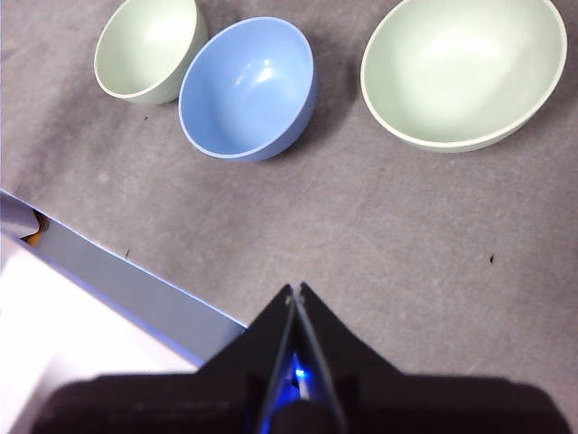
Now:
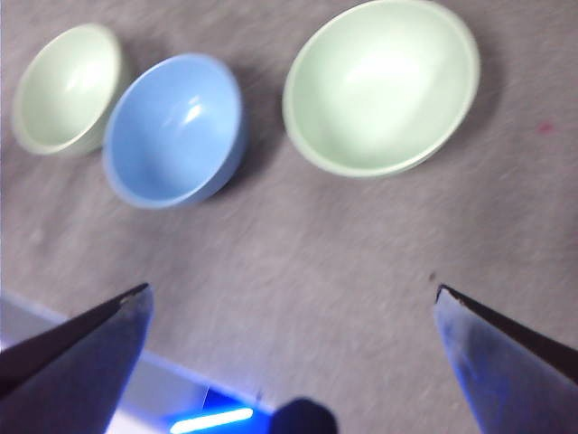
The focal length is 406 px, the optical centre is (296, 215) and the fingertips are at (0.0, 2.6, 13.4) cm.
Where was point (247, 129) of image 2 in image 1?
[316, 95]
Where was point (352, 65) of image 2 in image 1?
[430, 40]
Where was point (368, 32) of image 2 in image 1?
[452, 7]
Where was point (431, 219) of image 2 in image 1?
[497, 201]
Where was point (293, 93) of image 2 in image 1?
[367, 63]
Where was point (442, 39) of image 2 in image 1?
[530, 17]
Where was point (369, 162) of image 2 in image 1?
[439, 137]
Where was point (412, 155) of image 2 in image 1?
[486, 133]
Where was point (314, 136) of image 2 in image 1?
[385, 107]
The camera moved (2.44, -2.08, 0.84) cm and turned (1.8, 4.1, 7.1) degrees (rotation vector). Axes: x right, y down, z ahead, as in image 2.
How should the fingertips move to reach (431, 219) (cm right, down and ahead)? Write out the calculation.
Match in image 1: (497, 201)
Lens distortion: small
Corrected for the turn = (497, 201) rotated by (-1.8, -4.1, -7.1) degrees = (459, 192)
Shift in x = 459 − 431 = 28 px
Pixels from centre = 459 − 296 = 163 px
Depth = (focal length × move right − pixels from centre × move ahead) / shift = (406 × 2.44 − 163 × 0.84) / 28 = (990.64 − 136.92) / 28 = 853.72 / 28 = 30.5 cm
Right of the camera = (x − centre x) × depth / focal length = (431 − 296) × 30.5 / 406 = 10.1 cm
Down from the camera = (y − centre y) × depth / focal length = (219 − 215) × 30.5 / 406 = 0.3 cm
From the fingertips = (right, down, depth) − fingertips = (10.1, 0.3, 30.5) − (0.0, 2.6, 13.4) = (10.1, -2.3, 17.1) cm
Is that point where the fingertips would close? no
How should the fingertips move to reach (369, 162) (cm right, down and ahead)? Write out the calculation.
Match in image 1: (439, 137)
Lens distortion: small
Corrected for the turn = (439, 137) rotated by (-1.8, -4.1, -7.1) degrees = (397, 137)
Shift in x = 397 − 369 = 28 px
Pixels from centre = 397 − 296 = 101 px
Depth = (focal length × move right − pixels from centre × move ahead) / shift = (406 × 2.44 − 101 × 0.84) / 28 = (990.64 − 84.84) / 28 = 905.8 / 28 = 32.4 cm
Right of the camera = (x − centre x) × depth / focal length = (369 − 296) × 32.4 / 406 = 5.8 cm
Down from the camera = (y − centre y) × depth / focal length = (162 − 215) × 32.4 / 406 = -4.2 cm
From the fingertips = (right, down, depth) − fingertips = (5.8, -4.2, 32.4) − (0.0, 2.6, 13.4) = (5.8, -6.8, 19.0) cm
Is that point where the fingertips would close? no
